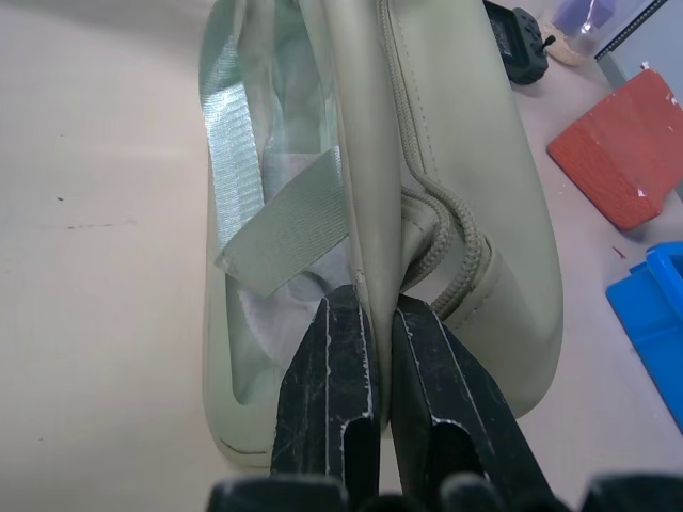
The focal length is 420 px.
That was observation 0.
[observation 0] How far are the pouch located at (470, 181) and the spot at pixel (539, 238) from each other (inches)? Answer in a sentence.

As the crow flies, the pouch located at (470, 181) to the spot at pixel (539, 238) is 0.9 inches.

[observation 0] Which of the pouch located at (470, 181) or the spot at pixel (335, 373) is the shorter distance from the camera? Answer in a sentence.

Looking at the pouch located at (470, 181) and the spot at pixel (335, 373), what sits nearer the lens is the spot at pixel (335, 373).

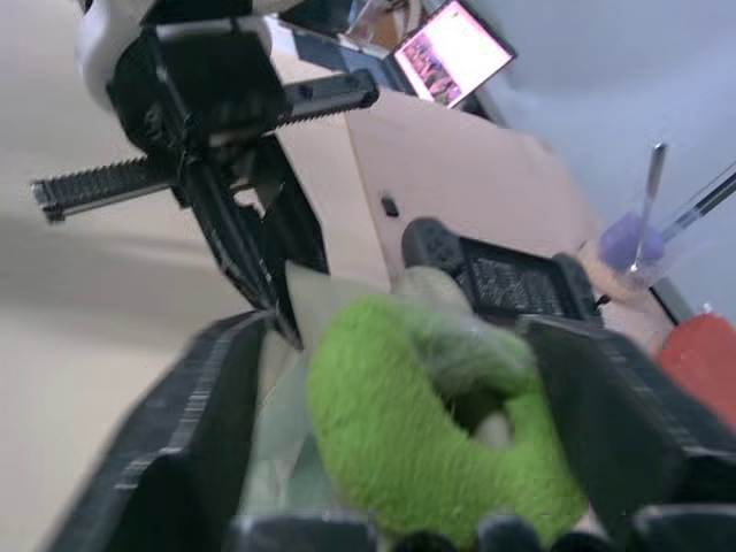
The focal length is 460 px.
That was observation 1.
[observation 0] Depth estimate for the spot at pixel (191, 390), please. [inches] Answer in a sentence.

Along the camera's viewing axis, the spot at pixel (191, 390) is 7.8 inches out.

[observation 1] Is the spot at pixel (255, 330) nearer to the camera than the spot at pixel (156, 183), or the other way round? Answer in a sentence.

Of the spot at pixel (156, 183) and the spot at pixel (255, 330), the shallower in depth is the spot at pixel (255, 330).

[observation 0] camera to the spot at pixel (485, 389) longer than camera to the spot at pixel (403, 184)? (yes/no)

no

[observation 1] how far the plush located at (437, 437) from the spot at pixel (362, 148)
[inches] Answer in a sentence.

Between the plush located at (437, 437) and the spot at pixel (362, 148), the distance is 18.4 inches.

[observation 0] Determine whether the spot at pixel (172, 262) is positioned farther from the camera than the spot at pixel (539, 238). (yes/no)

yes

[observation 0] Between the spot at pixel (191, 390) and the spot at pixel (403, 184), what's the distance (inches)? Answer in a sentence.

As the crow flies, the spot at pixel (191, 390) to the spot at pixel (403, 184) is 5.9 inches.

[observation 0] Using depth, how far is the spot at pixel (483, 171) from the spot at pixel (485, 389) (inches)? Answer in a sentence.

Measured in 3D, the distance from the spot at pixel (483, 171) to the spot at pixel (485, 389) is 2.7 inches.

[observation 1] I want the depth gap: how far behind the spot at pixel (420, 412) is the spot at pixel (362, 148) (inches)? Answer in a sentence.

Along the optical axis, the spot at pixel (362, 148) lies beyond the spot at pixel (420, 412) by 17.2 inches.

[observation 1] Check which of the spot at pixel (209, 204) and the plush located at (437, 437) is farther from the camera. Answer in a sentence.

Seen from the camera, of the spot at pixel (209, 204) and the plush located at (437, 437) the further one is the spot at pixel (209, 204).

